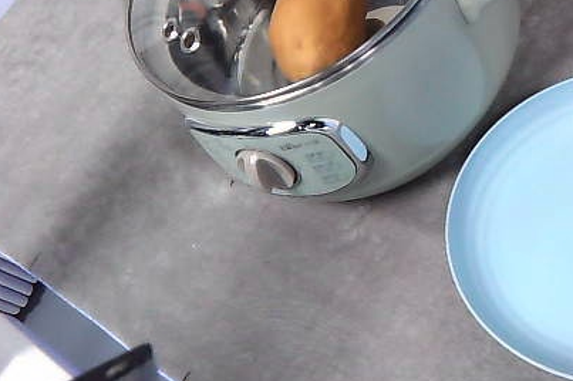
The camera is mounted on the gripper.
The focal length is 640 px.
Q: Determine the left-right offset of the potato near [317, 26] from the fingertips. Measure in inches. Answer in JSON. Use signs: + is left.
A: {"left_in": 1.7}
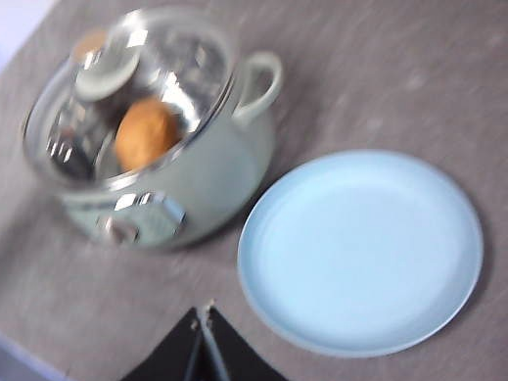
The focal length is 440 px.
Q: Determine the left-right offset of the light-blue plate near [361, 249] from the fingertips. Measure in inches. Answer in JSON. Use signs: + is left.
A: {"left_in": -5.7}
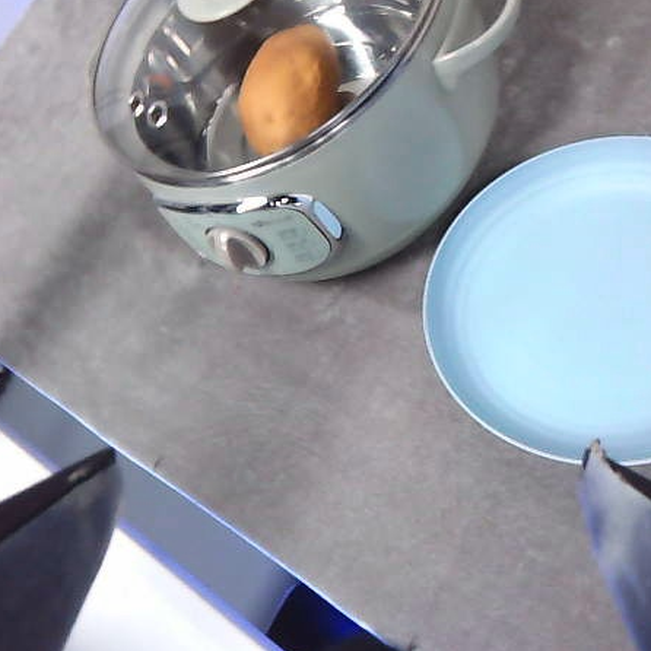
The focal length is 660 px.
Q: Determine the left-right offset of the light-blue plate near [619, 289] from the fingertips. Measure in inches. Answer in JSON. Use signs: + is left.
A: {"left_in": -6.1}
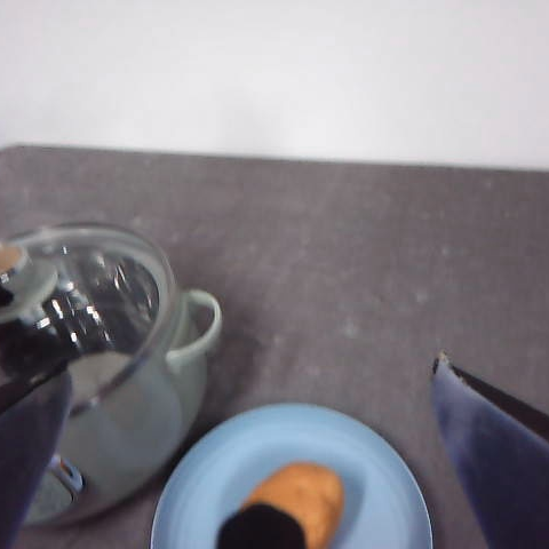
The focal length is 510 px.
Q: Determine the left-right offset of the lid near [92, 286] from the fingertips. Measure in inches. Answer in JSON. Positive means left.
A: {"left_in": 6.1}
